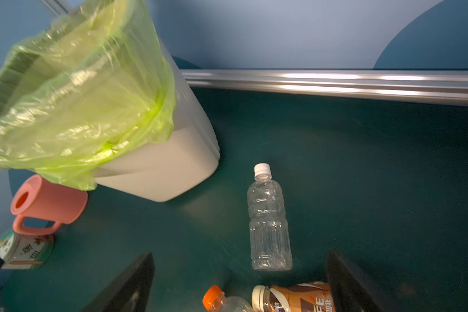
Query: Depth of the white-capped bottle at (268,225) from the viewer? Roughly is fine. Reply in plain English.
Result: The photo places the white-capped bottle at (268,225) at a depth of 11 inches.
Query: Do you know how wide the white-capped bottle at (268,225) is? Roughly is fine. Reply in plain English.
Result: Measured across, the white-capped bottle at (268,225) comes to 2 inches.
